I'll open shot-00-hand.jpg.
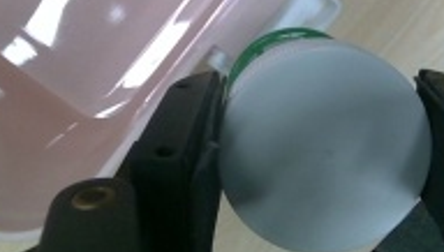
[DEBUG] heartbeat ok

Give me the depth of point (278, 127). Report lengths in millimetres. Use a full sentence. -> Point (278, 127) sits 91 mm from the camera.
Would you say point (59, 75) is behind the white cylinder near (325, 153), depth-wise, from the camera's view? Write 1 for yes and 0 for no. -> 1
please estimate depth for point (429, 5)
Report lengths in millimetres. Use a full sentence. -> The estimated depth of point (429, 5) from the camera is 277 mm.
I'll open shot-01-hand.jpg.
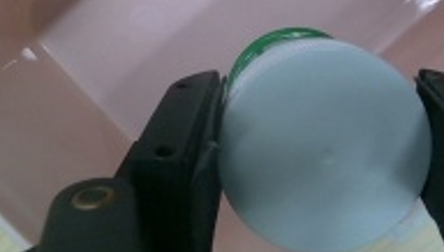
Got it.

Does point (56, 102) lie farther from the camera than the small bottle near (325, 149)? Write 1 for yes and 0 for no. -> 1
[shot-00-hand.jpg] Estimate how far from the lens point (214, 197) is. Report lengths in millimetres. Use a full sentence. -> The camera sees point (214, 197) at a depth of 91 mm.
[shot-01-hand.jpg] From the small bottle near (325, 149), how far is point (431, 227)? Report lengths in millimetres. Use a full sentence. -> The small bottle near (325, 149) and point (431, 227) are 242 mm apart.
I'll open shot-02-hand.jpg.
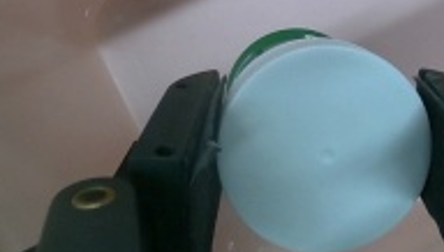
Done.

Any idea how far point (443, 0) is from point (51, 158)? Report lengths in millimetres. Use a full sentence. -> The straight-line distance between point (443, 0) and point (51, 158) is 172 mm.
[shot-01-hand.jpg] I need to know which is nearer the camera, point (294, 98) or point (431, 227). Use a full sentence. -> Of point (294, 98) and point (431, 227), nearest the camera position is point (294, 98).
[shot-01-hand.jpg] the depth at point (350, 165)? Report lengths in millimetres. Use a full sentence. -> Point (350, 165) is at a depth of 92 mm.
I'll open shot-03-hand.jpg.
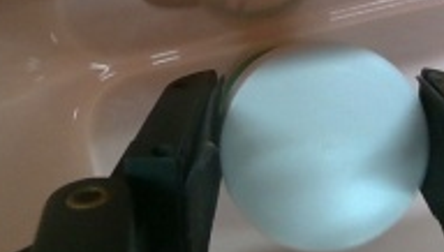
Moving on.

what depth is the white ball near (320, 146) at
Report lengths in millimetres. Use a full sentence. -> Seen from the camera, the white ball near (320, 146) lies at a depth of 90 mm.
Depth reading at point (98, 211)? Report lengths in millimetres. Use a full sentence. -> In camera coordinates, point (98, 211) has a depth of 69 mm.
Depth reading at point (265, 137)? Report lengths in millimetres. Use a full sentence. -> Point (265, 137) sits 91 mm from the camera.
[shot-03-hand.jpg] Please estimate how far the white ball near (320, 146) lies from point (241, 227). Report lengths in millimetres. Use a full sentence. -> A string stretched from the white ball near (320, 146) to point (241, 227) would measure 73 mm.
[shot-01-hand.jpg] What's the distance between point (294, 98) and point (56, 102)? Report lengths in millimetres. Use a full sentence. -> A string stretched from point (294, 98) to point (56, 102) would measure 185 mm.
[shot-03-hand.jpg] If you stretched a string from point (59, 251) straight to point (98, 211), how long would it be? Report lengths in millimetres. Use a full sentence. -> In the real scene, point (59, 251) and point (98, 211) are separated by 8 mm, point to point.
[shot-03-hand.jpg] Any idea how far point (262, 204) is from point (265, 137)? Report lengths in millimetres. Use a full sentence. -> Point (262, 204) and point (265, 137) sit about 12 mm from each other.
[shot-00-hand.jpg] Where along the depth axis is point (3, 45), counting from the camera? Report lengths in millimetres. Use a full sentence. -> Point (3, 45) sits 275 mm from the camera.
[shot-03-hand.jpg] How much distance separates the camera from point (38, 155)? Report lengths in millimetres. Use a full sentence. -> Along the camera's viewing axis, point (38, 155) is 147 mm out.
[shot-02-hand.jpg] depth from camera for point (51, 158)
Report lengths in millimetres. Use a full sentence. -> From where the picture was taken, point (51, 158) is about 149 mm away.
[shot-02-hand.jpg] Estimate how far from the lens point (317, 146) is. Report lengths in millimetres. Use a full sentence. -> The depth at point (317, 146) is 92 mm.
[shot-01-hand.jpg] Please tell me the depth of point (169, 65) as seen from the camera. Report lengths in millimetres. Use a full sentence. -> Along the camera's viewing axis, point (169, 65) is 277 mm out.
